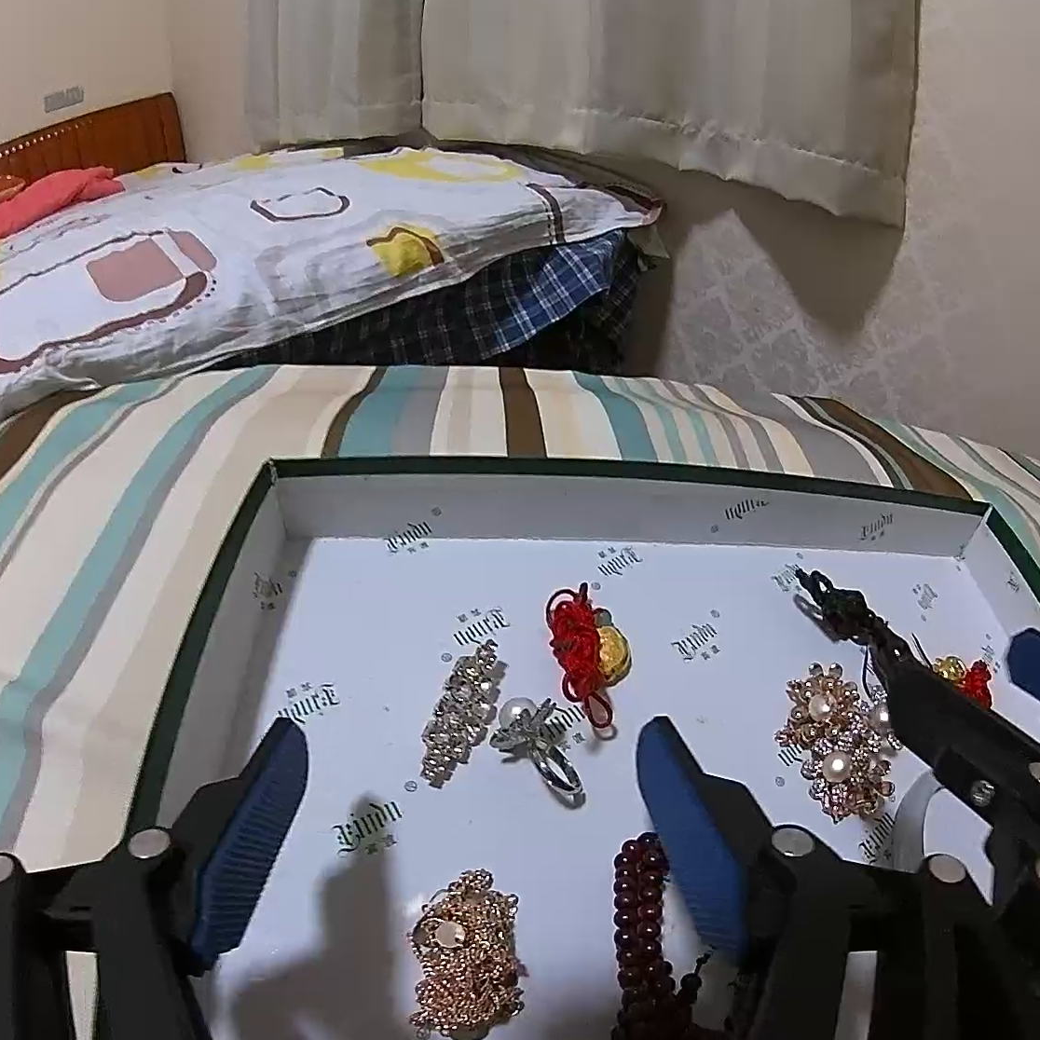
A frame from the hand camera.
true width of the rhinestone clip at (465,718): 1.7 centimeters
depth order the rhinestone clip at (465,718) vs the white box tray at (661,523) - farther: The white box tray
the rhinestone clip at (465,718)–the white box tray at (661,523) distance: 10.6 centimeters
